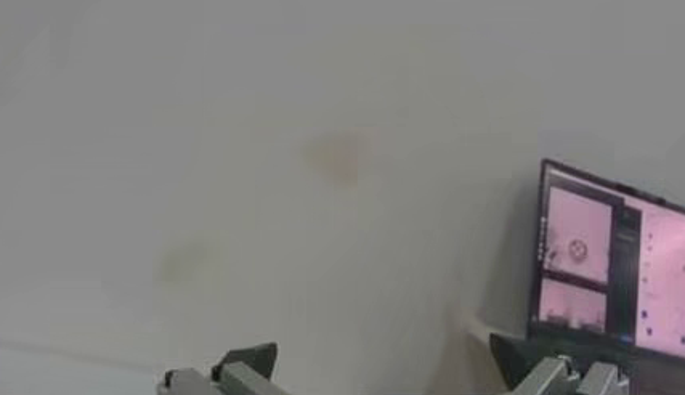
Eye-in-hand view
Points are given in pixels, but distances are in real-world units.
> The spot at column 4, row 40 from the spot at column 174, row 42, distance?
Around 7.1in
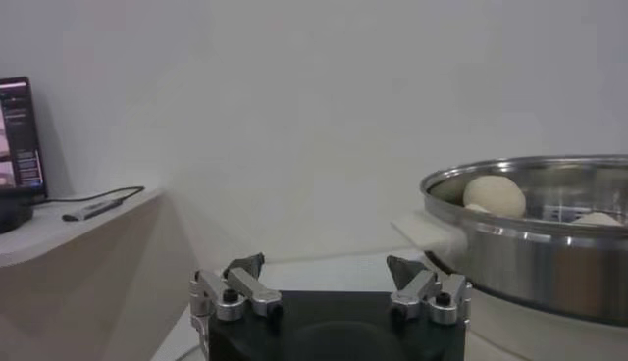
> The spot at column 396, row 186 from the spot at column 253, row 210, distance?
Around 12.3in
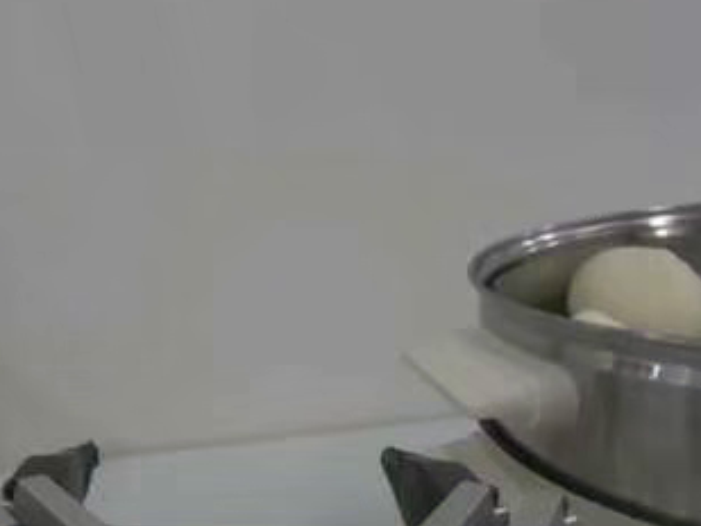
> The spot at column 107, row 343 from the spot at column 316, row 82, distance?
Around 12.1in
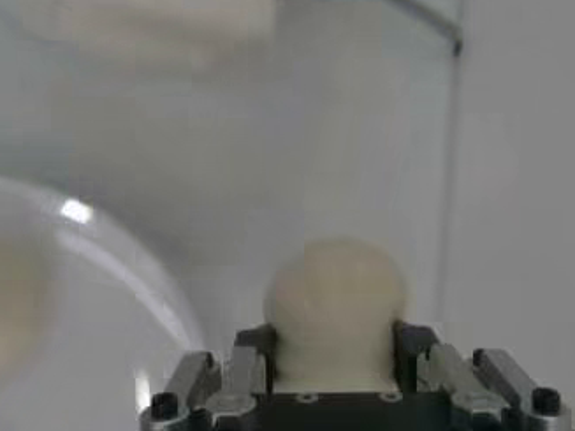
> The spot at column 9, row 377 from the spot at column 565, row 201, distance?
Around 21.0in
